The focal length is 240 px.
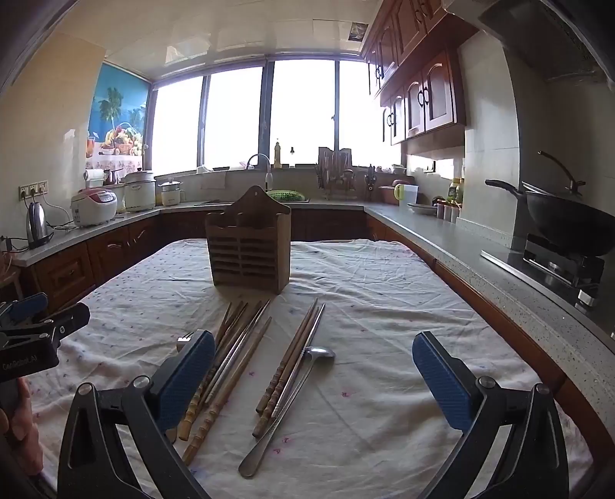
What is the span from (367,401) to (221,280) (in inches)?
13.50

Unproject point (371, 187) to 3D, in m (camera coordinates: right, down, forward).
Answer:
(0.452, -0.580, 1.713)

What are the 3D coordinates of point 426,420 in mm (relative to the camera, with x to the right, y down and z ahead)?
(102, 141, 159)

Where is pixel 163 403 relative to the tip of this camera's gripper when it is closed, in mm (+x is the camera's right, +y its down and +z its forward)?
(-49, 9, -74)

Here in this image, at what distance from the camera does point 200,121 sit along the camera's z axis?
6.028 feet

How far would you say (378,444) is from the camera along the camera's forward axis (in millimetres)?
145

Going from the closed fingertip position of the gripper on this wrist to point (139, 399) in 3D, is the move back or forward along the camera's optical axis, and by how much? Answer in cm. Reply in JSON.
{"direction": "back", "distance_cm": 8.0}

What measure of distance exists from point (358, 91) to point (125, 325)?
7.815ft

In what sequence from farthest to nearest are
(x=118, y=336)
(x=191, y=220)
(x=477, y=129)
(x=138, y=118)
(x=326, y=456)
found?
(x=138, y=118), (x=191, y=220), (x=477, y=129), (x=118, y=336), (x=326, y=456)

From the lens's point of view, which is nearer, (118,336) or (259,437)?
(259,437)

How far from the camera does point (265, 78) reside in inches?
67.43

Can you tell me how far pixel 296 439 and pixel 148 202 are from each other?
1.846m

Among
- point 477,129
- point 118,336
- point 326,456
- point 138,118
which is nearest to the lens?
point 326,456

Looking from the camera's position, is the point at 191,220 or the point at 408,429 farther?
the point at 191,220

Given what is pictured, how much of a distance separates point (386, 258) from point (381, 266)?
0.074m

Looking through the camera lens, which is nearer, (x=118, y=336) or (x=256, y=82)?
(x=118, y=336)

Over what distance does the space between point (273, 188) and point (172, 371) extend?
6.314ft

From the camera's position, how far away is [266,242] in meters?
0.383

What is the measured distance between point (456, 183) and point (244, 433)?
144.4 centimetres

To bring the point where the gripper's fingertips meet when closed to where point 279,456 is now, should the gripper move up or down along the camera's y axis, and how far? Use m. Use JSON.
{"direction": "down", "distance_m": 0.114}

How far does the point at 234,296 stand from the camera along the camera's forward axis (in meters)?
0.391

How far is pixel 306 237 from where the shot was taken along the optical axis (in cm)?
148.5

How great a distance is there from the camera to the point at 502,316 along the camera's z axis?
0.931 ft

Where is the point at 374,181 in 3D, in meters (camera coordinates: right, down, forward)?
(0.476, -0.624, 1.688)

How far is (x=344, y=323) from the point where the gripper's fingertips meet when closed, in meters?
0.206

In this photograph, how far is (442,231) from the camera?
732 mm

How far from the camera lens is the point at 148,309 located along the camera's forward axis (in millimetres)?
324
